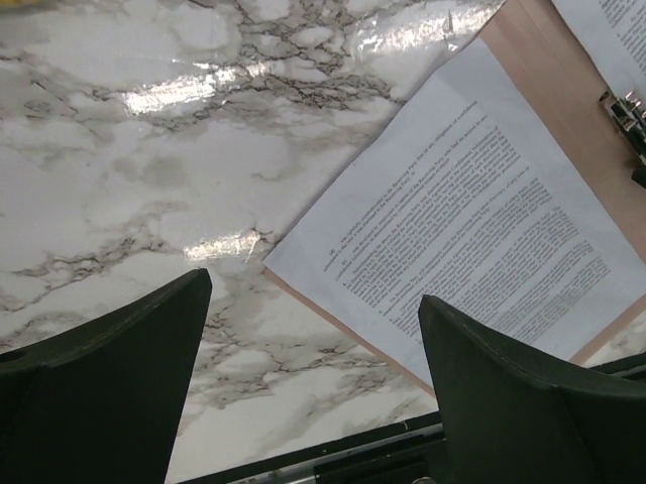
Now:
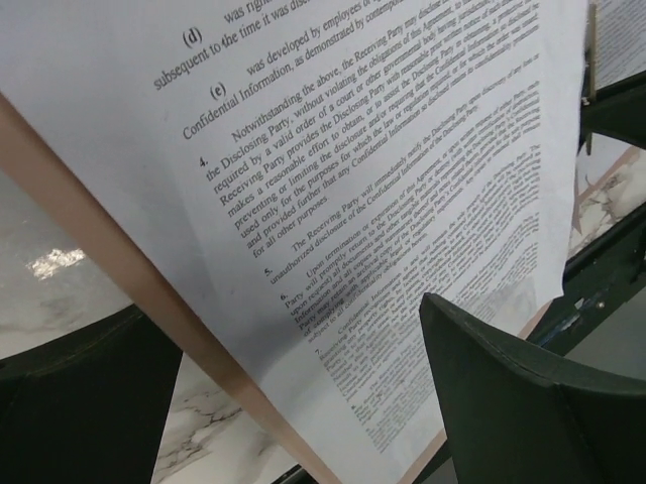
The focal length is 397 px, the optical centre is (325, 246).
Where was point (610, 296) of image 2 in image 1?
out of view
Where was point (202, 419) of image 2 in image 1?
[274, 365]
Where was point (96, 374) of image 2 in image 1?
on the gripper
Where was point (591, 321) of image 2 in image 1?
out of view
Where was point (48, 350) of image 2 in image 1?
on the gripper
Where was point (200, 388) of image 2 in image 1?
[279, 339]
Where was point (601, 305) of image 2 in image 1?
out of view
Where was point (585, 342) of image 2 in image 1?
out of view
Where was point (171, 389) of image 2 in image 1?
on the gripper
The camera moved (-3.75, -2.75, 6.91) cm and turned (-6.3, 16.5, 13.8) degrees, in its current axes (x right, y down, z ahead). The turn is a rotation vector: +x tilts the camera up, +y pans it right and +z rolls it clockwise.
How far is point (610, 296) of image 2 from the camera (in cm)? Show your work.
Match in image 1: out of view, so can't triangulate
Estimated depth ≈ 50.7 cm
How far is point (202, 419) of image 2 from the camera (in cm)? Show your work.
Match in image 1: (274, 365)
Lens distortion: small
Without the rotation = (274, 365) rotated by (6.3, -16.5, -13.8) degrees = (181, 349)
Parallax in y = 349 − 419 = -70 px
Pixels from centre = 349 − 246 = 103 px
Depth = (focal length × move down − pixels from centre × move ahead) ÷ parallax = (397 × (-2.75) − 103 × 6.91) ÷ (-70) = (-1091.75 − 711.73) ÷ (-70) = -1803.48 ÷ (-70) = 25.8 cm
